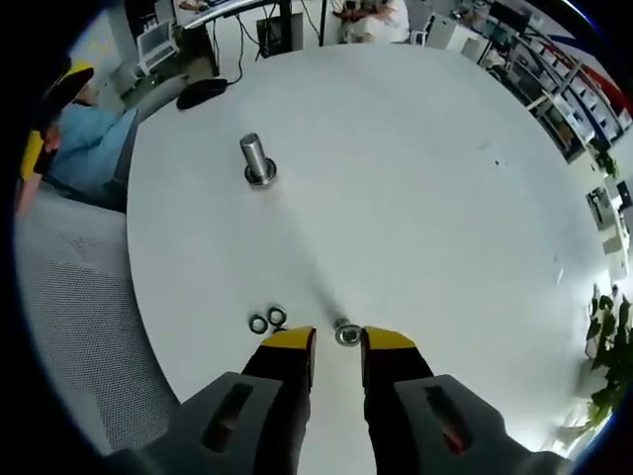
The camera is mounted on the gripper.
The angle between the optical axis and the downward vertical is 18 deg.
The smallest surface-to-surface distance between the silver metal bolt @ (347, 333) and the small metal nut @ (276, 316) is 4.5 cm.
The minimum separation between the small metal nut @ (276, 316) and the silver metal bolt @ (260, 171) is 12.7 cm.
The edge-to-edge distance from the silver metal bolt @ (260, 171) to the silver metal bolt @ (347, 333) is 15.8 cm.
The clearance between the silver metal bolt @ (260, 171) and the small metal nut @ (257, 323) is 13.3 cm.
